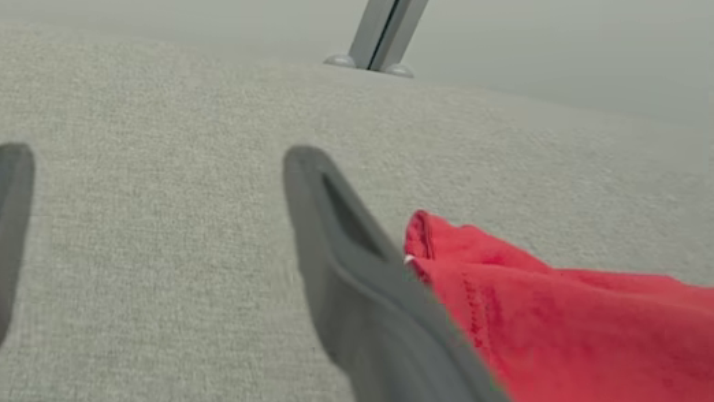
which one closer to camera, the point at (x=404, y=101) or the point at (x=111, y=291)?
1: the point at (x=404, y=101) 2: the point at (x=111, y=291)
2: the point at (x=111, y=291)
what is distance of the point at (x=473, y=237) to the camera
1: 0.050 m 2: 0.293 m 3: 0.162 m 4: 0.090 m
2: 0.293 m
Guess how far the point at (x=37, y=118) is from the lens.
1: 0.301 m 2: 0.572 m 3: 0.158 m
1: 0.301 m
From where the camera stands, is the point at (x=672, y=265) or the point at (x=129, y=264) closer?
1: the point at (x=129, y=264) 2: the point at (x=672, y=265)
1: the point at (x=129, y=264)
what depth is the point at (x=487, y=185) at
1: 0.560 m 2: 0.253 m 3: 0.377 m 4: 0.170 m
3: 0.377 m
